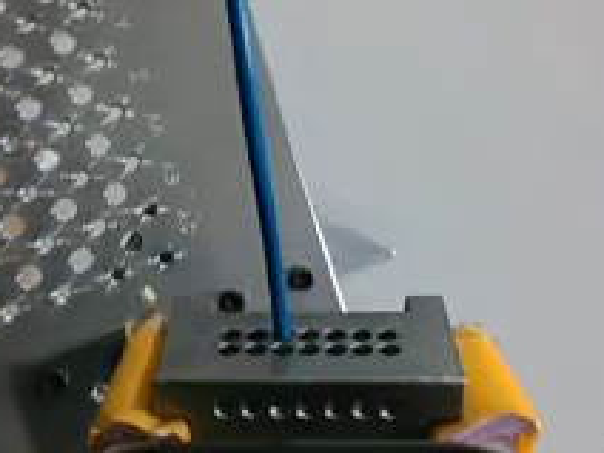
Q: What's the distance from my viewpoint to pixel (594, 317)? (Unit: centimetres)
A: about 40.9 cm
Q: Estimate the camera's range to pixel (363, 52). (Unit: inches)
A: about 14.6 in
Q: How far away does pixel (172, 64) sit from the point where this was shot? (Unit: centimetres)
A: about 33.5 cm
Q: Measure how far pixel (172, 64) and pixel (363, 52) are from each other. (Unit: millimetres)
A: about 86 mm
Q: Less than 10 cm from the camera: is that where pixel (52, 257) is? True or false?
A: false
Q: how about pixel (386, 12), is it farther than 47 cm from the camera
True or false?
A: false
